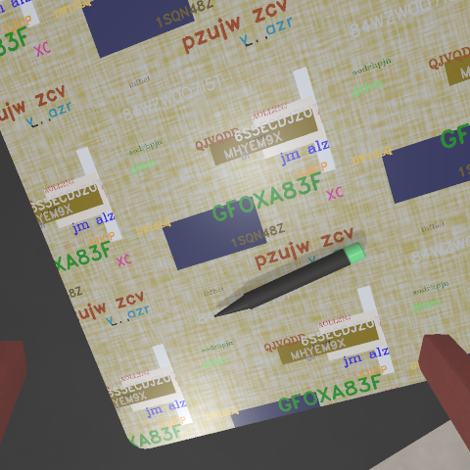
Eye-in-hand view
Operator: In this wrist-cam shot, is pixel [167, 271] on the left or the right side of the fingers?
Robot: left
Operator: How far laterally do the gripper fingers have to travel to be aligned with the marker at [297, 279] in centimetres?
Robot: right by 7.7 cm
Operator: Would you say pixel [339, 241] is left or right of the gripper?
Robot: right
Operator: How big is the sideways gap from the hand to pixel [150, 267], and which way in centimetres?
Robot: left by 3.4 cm
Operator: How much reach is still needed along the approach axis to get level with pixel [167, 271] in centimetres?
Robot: 25.1 cm
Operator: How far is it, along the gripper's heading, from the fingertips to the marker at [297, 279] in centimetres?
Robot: 22.8 cm
